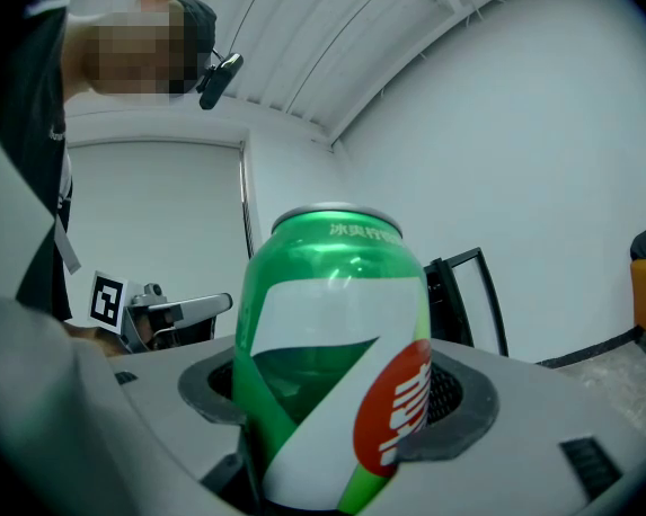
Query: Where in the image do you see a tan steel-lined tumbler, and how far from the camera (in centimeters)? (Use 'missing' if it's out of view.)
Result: missing
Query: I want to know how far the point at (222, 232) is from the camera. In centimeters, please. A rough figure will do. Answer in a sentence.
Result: The estimated depth of the point at (222, 232) from the camera is 112cm.
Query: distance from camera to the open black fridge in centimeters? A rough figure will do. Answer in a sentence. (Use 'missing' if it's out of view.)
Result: missing
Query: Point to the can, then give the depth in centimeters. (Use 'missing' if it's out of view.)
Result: (333, 308), 5cm
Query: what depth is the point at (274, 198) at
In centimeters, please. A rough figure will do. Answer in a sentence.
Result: The point at (274, 198) has a depth from the camera of 117cm.
